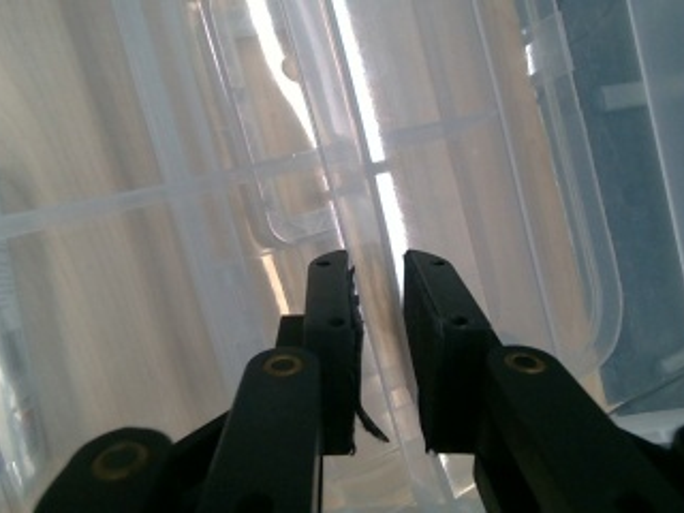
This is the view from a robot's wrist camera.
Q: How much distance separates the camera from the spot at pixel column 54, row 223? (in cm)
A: 20.9 cm
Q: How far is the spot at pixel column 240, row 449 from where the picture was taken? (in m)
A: 0.056 m
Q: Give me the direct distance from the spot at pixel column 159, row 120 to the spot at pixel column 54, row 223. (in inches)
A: 2.7 in
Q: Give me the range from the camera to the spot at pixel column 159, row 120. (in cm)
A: 22.3 cm
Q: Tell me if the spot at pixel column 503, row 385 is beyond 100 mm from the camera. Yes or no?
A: no
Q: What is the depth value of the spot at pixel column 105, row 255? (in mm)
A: 215 mm
